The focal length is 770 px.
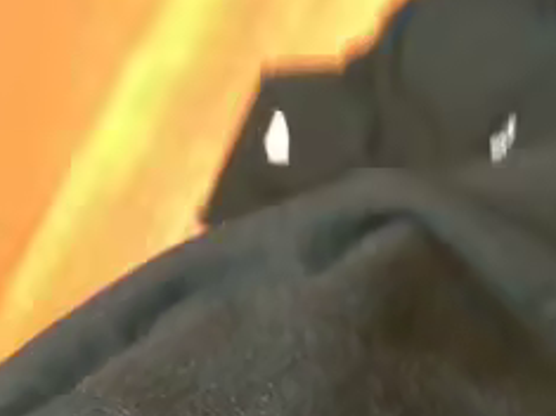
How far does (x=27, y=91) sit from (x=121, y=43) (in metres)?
0.114

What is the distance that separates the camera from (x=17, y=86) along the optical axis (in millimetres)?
676

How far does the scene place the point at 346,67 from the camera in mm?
602

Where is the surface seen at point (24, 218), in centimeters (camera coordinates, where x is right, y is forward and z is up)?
(-24.9, 73.7, -1.1)

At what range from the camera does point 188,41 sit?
72.7 cm

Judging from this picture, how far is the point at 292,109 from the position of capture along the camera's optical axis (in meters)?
0.609

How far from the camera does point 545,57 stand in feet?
1.676

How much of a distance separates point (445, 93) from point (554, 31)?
3.04 inches

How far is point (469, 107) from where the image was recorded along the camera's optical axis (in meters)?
0.515

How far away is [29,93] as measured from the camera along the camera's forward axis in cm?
68.9

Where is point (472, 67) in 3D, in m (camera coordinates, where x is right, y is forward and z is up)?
(0.127, 0.526, 0.093)

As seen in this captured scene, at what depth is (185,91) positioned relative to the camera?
0.710 m

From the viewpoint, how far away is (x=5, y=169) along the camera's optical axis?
27.45 inches

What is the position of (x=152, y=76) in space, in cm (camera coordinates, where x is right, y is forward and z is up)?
(-12.1, 73.5, 12.5)
